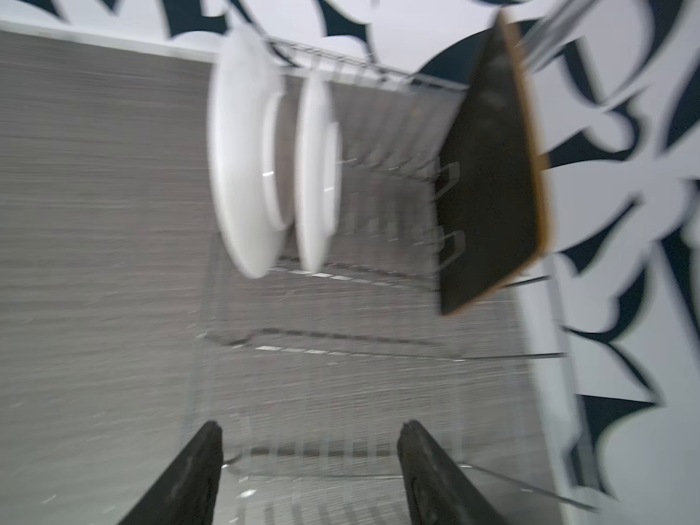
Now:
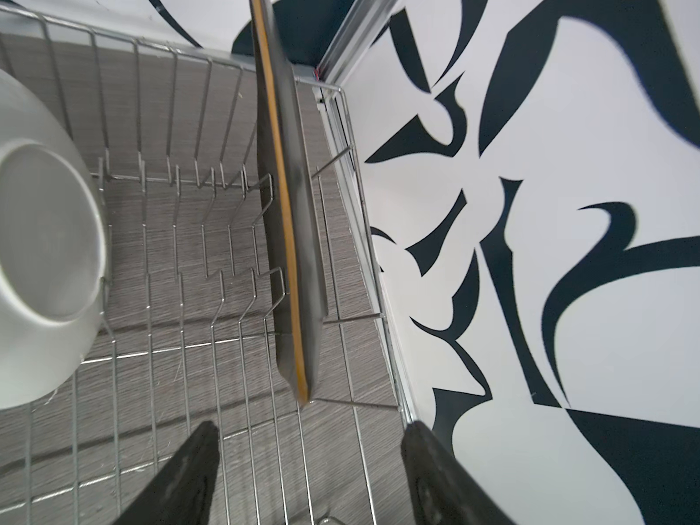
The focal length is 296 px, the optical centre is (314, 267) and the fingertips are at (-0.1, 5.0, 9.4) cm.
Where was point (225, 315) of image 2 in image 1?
[396, 272]
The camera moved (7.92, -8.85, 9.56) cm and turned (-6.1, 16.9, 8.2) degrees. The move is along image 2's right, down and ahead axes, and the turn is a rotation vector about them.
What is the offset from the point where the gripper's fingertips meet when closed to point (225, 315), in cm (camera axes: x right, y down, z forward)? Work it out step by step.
Match in image 1: (396, 272)
Lens distortion: small
Corrected for the turn = (396, 272) rotated by (6.1, -16.9, -8.2) degrees = (305, 235)
Disparity in x = 305 − 225 = 80 px
Pixels from centre = 305 − 314 = -9 px
Depth = (focal length × move right − pixels from centre × move ahead) / disparity = (296 × 7.92 − (-9) × 9.56) / 80 = (2344.32 − (-86.04)) / 80 = 2430.36 / 80 = 30.4 cm
Right of the camera ≈ -9.1 cm
Down from the camera ≈ 4.7 cm
From the fingertips = (right, down, depth) − fingertips = (-9.1, 4.7, 30.4) − (-0.1, 5.0, 9.4) = (-9.0, -0.3, 21.0) cm
Between the fingers? no
